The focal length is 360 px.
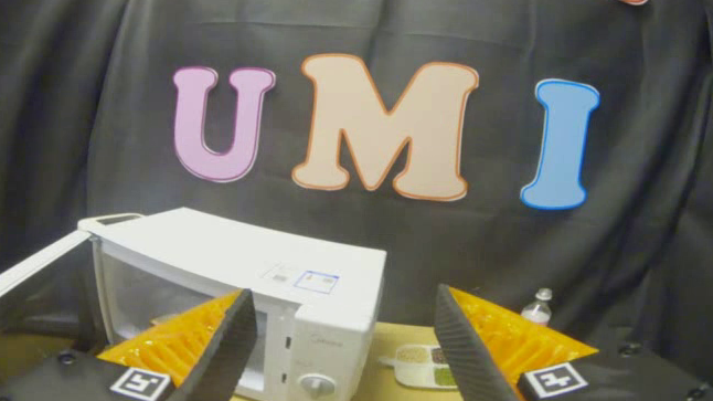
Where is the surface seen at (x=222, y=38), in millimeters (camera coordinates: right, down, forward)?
(-320, -425, 706)

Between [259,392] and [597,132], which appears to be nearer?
[259,392]

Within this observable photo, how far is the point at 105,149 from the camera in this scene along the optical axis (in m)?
0.787

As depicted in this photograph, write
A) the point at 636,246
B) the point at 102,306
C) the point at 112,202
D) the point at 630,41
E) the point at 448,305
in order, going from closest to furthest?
the point at 448,305 → the point at 102,306 → the point at 630,41 → the point at 636,246 → the point at 112,202

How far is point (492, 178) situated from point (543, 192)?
4.74 inches

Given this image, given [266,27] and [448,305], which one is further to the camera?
[266,27]

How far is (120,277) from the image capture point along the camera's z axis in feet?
1.470

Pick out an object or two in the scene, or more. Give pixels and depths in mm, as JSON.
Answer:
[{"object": "microwave", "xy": [255, 264], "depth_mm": 455}]

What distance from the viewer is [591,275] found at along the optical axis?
0.701 metres

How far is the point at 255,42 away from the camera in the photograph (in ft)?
2.279

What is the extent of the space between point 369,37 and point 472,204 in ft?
1.470

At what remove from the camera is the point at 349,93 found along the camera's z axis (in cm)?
68.3

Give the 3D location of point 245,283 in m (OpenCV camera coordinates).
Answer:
(-0.128, 0.114, 0.392)

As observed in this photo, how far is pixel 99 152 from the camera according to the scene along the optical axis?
2.569ft

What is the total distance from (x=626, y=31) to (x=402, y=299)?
2.832 feet

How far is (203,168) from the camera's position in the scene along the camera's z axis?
761mm

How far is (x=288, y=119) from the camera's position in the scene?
2.344 feet

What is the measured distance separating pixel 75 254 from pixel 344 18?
0.710 m
